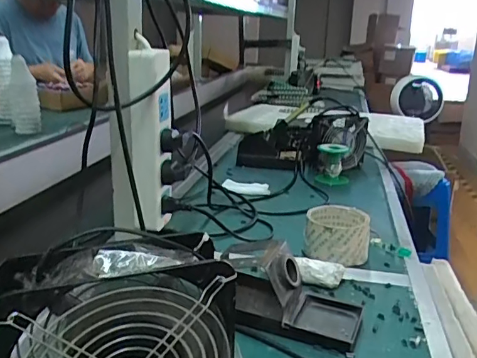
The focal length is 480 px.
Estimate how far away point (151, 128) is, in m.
0.570
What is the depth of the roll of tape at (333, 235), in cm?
64.6
